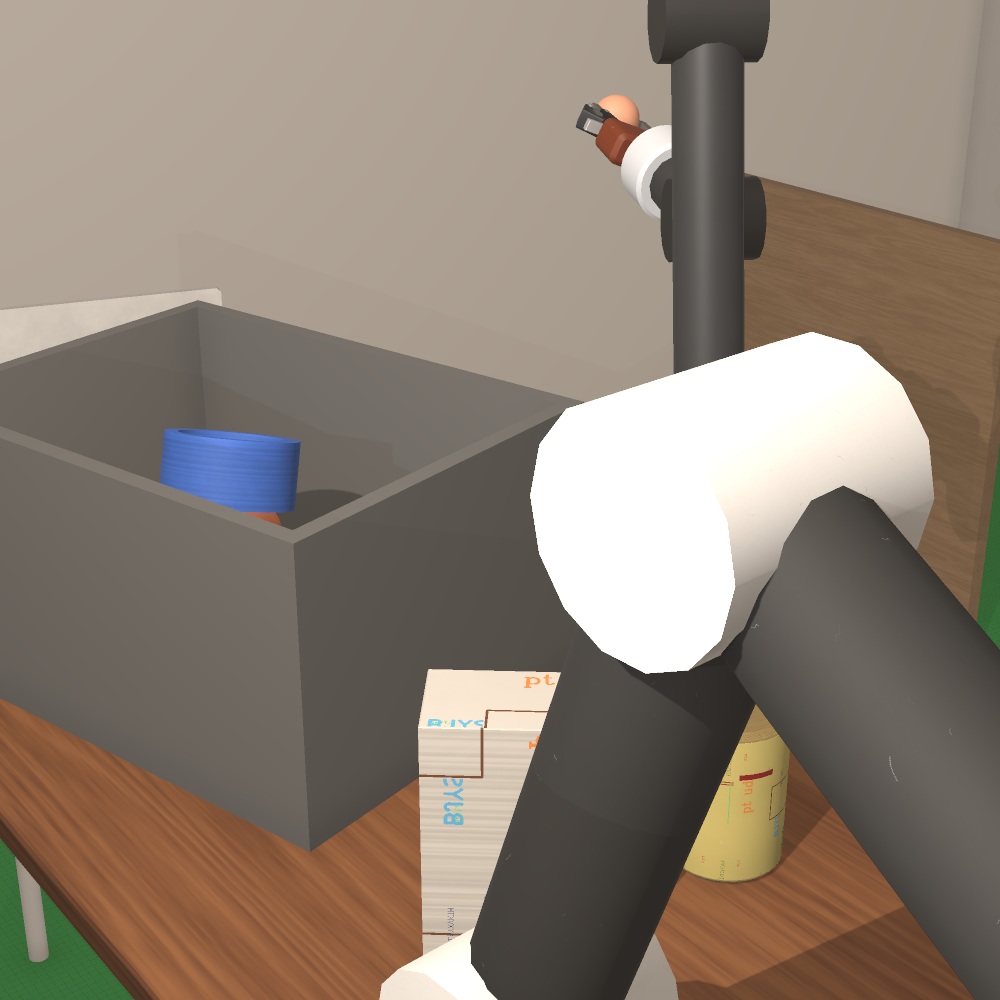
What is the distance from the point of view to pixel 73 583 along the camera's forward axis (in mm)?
1164

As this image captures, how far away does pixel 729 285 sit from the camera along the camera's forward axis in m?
1.099

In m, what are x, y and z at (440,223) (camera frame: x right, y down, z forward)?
(-0.140, -0.649, 3.994)

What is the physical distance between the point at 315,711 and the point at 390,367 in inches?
13.53

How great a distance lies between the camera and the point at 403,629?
1118 mm

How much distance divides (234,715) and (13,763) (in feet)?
0.651

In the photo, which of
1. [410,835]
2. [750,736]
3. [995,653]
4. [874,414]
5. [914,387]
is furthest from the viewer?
[914,387]

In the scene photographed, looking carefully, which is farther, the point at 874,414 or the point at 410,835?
the point at 410,835

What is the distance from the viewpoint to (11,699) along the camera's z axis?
126.4 cm

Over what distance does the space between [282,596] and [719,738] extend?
0.465 m

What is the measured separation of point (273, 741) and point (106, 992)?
1.470m

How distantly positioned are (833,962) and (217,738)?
1.365 ft

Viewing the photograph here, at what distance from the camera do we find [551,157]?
158.54 inches

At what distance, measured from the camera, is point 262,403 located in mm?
1419

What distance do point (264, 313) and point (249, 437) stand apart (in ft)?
9.033

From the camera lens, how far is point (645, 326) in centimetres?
429.1

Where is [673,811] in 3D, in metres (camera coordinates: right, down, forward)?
(0.065, 0.116, 0.635)

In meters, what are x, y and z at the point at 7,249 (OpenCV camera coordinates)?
(-1.062, -0.540, 3.672)

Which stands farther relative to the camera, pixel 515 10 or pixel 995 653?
pixel 515 10

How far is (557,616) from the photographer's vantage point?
1.270 meters

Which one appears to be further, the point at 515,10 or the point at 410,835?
the point at 515,10

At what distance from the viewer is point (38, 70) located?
3.553 metres

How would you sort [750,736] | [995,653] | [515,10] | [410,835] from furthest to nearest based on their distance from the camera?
1. [515,10]
2. [410,835]
3. [750,736]
4. [995,653]
